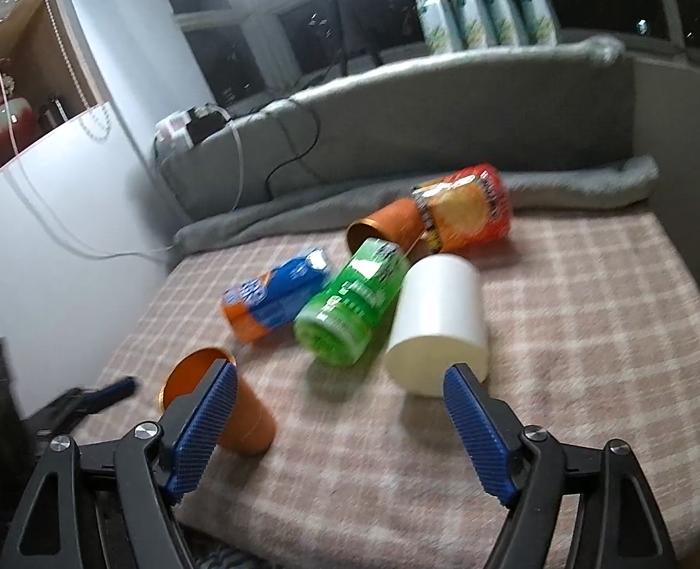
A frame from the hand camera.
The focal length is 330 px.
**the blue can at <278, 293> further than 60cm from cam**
no

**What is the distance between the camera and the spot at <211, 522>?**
about 20.5cm

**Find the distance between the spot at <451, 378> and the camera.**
about 10.9cm

